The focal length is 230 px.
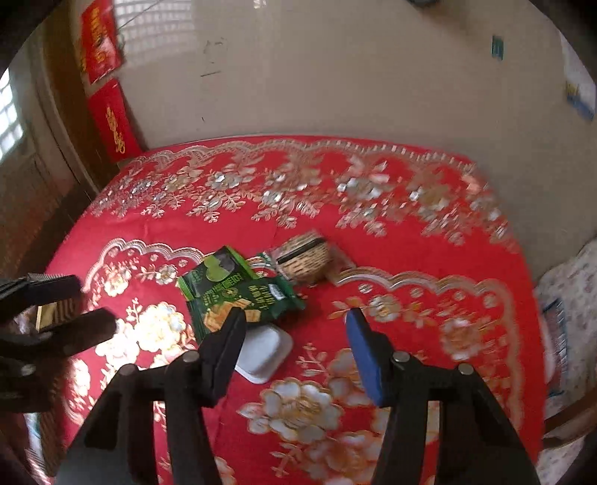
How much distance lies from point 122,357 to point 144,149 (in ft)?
1.907

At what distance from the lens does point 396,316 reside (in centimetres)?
18.1

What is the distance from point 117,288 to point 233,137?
0.380 metres

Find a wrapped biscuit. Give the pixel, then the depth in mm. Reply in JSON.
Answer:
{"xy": [304, 261], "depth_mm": 202}

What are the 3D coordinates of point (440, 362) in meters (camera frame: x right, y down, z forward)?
(0.121, 0.092, 0.148)

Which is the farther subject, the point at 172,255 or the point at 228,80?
the point at 228,80

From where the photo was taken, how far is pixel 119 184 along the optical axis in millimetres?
403

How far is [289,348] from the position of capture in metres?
0.172

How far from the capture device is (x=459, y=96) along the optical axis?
0.274 m

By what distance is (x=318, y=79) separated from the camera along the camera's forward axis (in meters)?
0.333

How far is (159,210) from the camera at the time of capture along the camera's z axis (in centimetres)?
30.8

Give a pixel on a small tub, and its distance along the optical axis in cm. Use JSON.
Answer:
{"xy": [262, 353], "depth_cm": 15.8}

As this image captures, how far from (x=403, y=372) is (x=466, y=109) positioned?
488 millimetres

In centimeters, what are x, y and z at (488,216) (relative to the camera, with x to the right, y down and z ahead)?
(27.2, -5.0, 23.8)

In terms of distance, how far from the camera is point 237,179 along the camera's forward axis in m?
0.331

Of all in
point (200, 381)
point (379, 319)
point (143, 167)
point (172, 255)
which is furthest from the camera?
point (143, 167)

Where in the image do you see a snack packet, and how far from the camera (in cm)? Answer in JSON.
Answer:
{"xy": [238, 294], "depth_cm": 18.2}

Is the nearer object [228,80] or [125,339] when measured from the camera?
[125,339]

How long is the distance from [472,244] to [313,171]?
0.240 m

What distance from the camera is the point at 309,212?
0.269m
